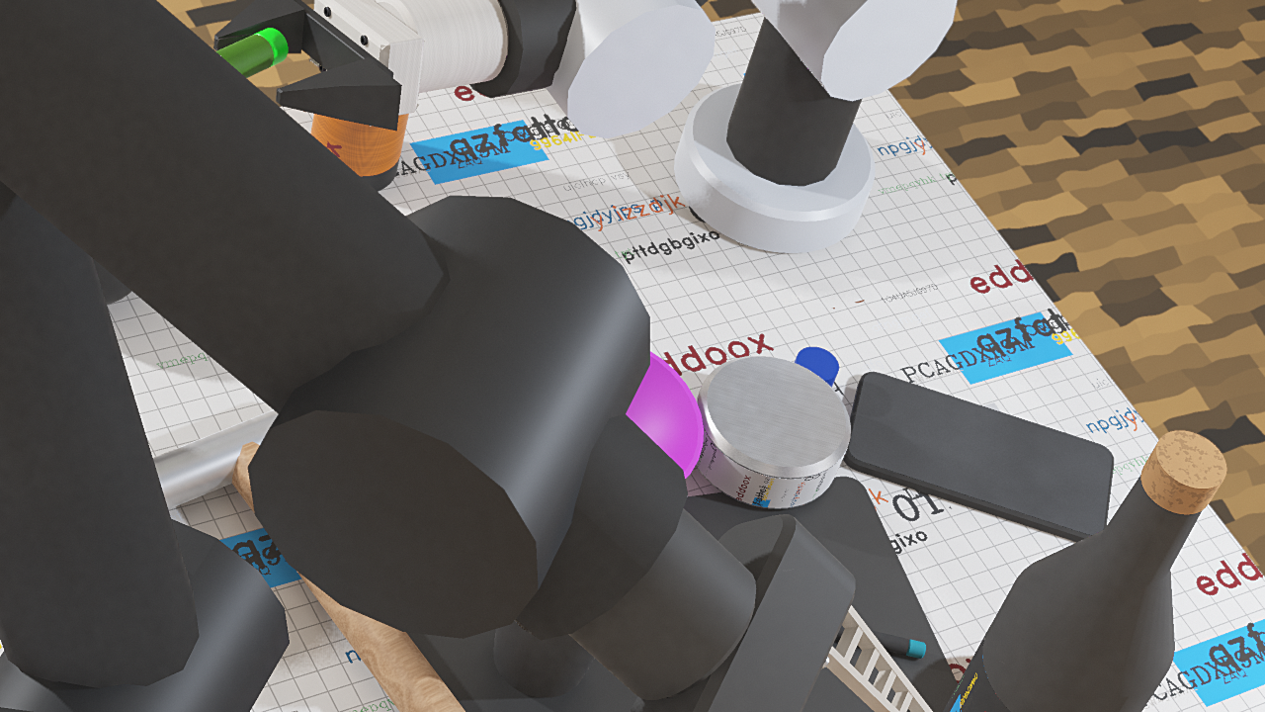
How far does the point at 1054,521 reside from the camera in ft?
4.52

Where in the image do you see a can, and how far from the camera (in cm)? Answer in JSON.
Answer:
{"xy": [771, 432], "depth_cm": 133.7}

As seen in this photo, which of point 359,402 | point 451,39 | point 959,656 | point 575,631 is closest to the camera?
point 359,402

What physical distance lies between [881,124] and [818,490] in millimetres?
323

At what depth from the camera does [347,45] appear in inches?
47.64

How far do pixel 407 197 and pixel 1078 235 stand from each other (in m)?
1.40

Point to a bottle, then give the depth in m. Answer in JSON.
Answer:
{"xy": [1098, 601], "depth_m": 1.057}

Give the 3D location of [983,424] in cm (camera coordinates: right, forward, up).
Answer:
(19.8, 141.6, -3.9)

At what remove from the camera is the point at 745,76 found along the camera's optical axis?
4.792 feet

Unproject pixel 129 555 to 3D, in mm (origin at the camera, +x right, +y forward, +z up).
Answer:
(-184, 923, -73)

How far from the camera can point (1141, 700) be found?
108.7 cm

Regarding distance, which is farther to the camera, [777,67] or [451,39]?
[777,67]

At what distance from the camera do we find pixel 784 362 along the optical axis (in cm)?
137.3

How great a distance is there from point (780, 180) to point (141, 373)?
39.0 cm

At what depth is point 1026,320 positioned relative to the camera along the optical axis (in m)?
1.49

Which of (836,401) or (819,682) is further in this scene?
(836,401)

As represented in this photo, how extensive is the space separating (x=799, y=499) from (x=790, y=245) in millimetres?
193

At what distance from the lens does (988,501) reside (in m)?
1.38

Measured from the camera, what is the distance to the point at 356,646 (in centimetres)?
121.5
